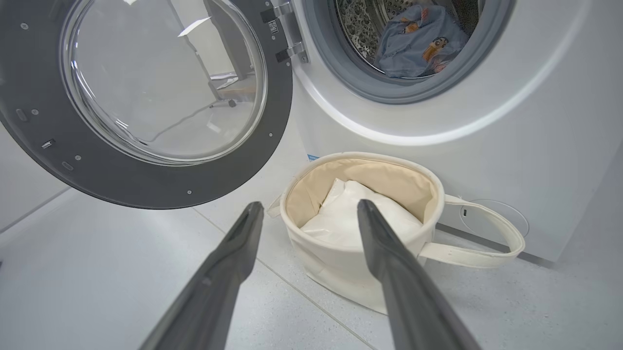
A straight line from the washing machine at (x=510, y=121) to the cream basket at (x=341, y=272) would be 33.7 centimeters long.
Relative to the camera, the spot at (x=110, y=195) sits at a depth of 37.3 centimeters.
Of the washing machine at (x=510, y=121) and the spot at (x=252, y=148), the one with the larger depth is the spot at (x=252, y=148).
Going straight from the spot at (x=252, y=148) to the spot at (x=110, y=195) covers 25.4 centimeters.
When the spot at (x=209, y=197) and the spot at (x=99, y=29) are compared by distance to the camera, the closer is the spot at (x=99, y=29).
